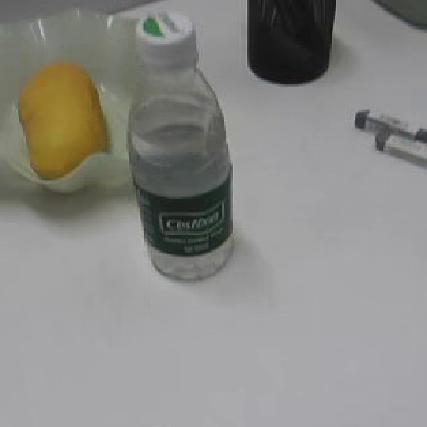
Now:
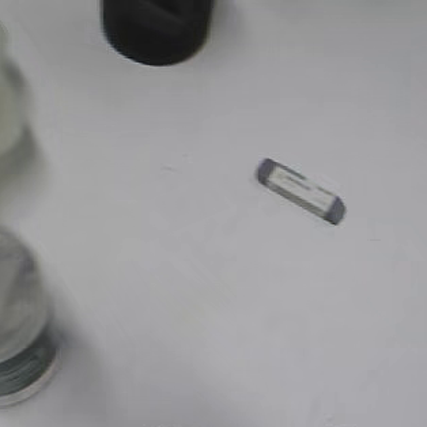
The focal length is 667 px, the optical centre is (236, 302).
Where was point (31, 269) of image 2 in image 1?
[222, 123]
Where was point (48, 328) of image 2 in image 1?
[228, 189]
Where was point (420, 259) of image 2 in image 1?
out of view
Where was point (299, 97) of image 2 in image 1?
[406, 100]
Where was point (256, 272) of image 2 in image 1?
[380, 202]
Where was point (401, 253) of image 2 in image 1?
out of view
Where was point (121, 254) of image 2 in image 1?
[271, 193]
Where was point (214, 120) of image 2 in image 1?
[338, 116]
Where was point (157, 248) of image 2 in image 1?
[298, 189]
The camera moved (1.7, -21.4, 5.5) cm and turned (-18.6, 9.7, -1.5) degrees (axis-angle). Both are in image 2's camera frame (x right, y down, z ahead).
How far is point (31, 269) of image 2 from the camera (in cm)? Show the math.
Match in image 1: (222, 123)
Lens distortion: small
Without the rotation = (222, 123) rotated by (18.6, -9.7, 1.5) degrees = (104, -151)
Disparity in y = -151 − 269 = -420 px
Pixels from centre = -151 − 302 = -453 px
Depth = (focal length × move down − pixels from centre × move ahead) ÷ disparity = (667 × (-21.4) − (-453) × 5.5) ÷ (-420) = (-14273.8 − (-2491.5)) ÷ (-420) = -11782.3 ÷ (-420) = 28.1 cm
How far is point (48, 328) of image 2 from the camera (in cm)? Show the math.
Match in image 1: (228, 189)
Lens distortion: small
Without the rotation = (228, 189) rotated by (18.6, -9.7, 1.5) degrees = (111, -63)
Disparity in y = -63 − 328 = -391 px
Pixels from centre = -63 − 302 = -365 px
Depth = (focal length × move down − pixels from centre × move ahead) ÷ disparity = (667 × (-21.4) − (-365) × 5.5) ÷ (-391) = (-14273.8 − (-2007.5)) ÷ (-391) = -12266.3 ÷ (-391) = 31.4 cm
